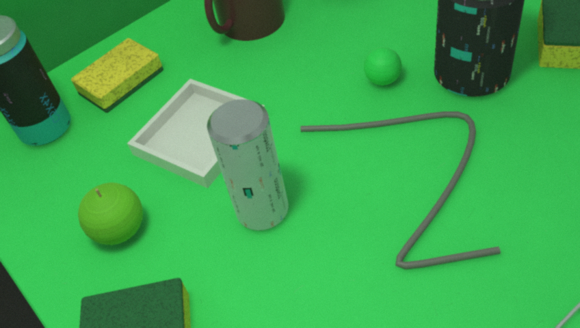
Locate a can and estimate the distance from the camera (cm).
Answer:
(249, 162), 53.3 cm

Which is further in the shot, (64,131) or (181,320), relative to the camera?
(64,131)

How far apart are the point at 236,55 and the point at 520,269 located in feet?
1.408

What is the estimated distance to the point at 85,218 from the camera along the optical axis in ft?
1.942

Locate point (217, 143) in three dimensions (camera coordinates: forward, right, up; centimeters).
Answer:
(52.2, -6.0, 1.7)

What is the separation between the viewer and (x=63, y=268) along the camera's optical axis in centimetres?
61.6

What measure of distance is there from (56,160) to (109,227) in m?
0.170

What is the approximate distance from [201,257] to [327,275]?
0.408ft

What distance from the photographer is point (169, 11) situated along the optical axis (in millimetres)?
872

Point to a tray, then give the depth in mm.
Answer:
[183, 134], 710 mm

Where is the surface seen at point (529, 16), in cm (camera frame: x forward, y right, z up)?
(76.7, 29.2, 18.1)

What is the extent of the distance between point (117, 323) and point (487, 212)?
1.148 feet

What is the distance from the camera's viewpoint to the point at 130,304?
0.546m

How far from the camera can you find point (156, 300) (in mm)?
545

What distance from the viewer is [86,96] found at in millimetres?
764

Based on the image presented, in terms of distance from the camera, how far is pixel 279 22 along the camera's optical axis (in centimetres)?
81.2

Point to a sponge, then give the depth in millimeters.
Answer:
(117, 74), 755 millimeters

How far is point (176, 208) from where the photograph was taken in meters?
0.646

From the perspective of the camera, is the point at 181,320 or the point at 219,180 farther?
the point at 219,180

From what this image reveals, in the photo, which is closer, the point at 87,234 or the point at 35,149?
the point at 87,234
